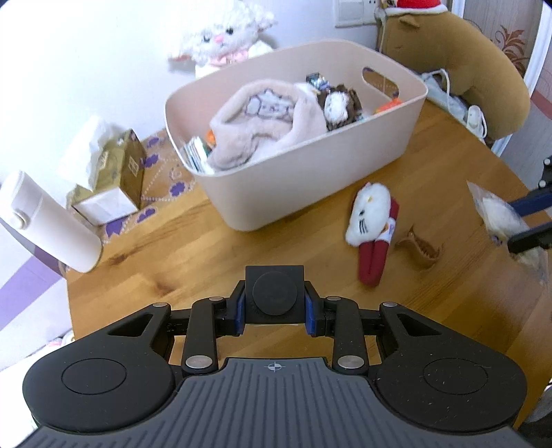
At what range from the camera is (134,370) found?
0.171 ft

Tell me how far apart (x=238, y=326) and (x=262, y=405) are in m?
0.053

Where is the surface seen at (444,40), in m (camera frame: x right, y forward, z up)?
(0.382, 0.372, 0.443)

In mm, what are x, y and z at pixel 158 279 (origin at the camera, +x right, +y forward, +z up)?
(-147, 285, -60)

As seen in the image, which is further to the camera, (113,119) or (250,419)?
(113,119)

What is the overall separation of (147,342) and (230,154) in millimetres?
211

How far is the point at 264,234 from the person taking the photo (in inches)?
11.99

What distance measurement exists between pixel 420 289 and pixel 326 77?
0.360m

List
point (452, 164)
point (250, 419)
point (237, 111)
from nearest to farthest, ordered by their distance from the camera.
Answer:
point (250, 419)
point (237, 111)
point (452, 164)

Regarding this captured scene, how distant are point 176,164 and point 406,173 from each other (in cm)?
34.8

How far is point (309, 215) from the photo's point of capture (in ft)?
1.026

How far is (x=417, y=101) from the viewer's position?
23.7cm

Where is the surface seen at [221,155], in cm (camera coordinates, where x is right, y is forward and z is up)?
(-5.9, 24.7, 7.5)

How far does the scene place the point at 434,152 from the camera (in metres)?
0.353

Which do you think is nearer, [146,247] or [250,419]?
[250,419]

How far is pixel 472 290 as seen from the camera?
0.240 m

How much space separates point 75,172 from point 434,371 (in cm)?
39.2

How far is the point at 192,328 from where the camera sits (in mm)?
77

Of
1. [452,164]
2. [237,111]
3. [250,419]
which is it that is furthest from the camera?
[452,164]

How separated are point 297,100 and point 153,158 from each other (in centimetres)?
28.2

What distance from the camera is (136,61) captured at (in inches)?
11.57

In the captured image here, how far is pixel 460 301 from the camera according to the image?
237 millimetres

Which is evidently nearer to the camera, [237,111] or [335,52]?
[237,111]
